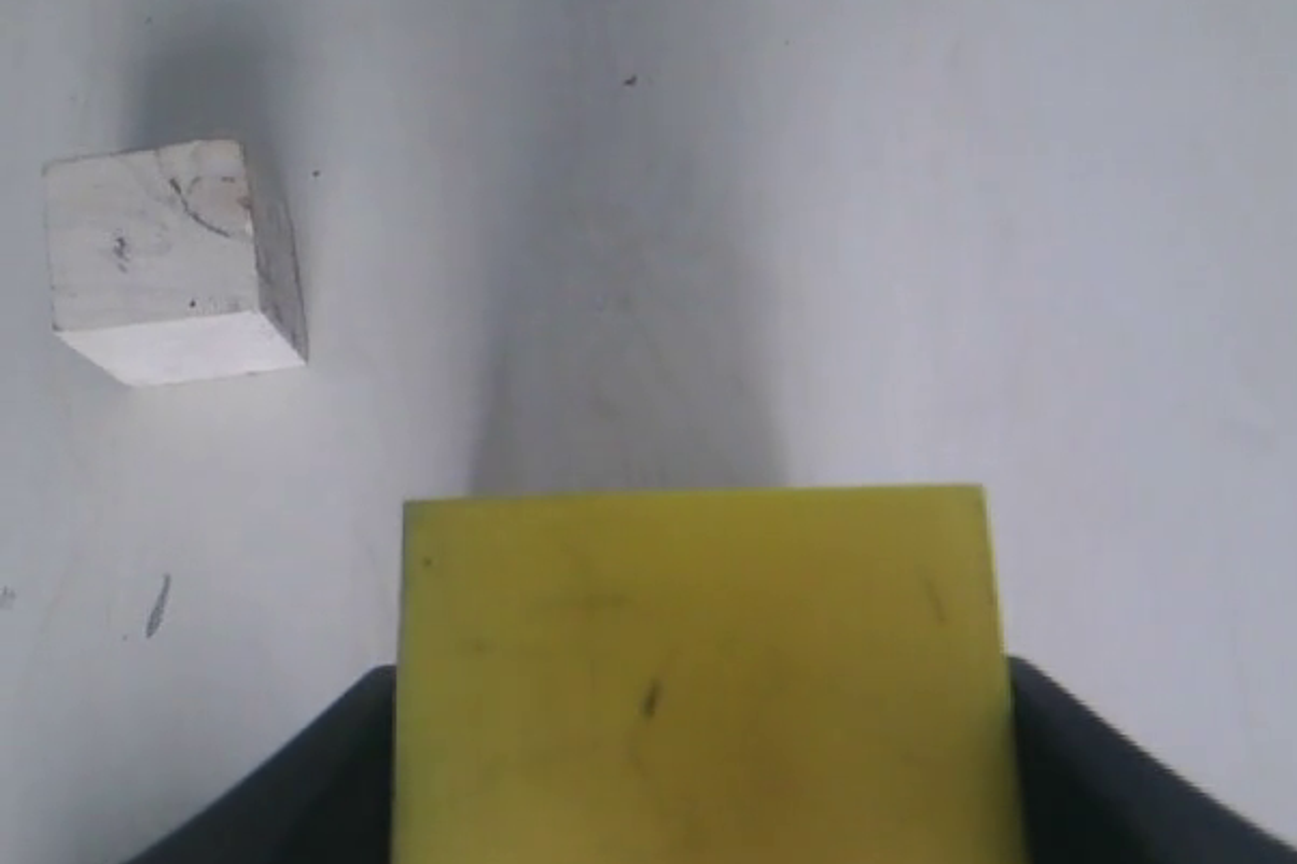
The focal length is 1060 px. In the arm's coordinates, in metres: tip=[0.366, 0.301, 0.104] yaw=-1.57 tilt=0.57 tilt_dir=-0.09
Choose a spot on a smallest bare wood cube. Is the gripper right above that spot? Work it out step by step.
Smallest bare wood cube: pixel (169, 240)
Where the gripper would land: (700, 742)
Error right in the picture ≈ -0.103 m
Error up in the picture ≈ 0.094 m
Picture right, in the arm's axes = (cos(yaw), sin(yaw)) = (cos(-1.57), sin(-1.57)) = (0.001, -1.000)
Picture up, in the arm's axes = (-sin(yaw), cos(yaw)) = (1.000, 0.001)
Move = error right · picture right + error up · picture up = -0.103 · (0.001, -1.000) + 0.094 · (1.000, 0.001) = (0.094, 0.103) m
Target = tip + move = (0.366, 0.301) + (0.094, 0.103) = (0.460, 0.404) m
Distance to move = √(0.094² + 0.103²) = 0.139 m
Lined up (within 0.02 m)? 0.139 ≥ 0.02, so no
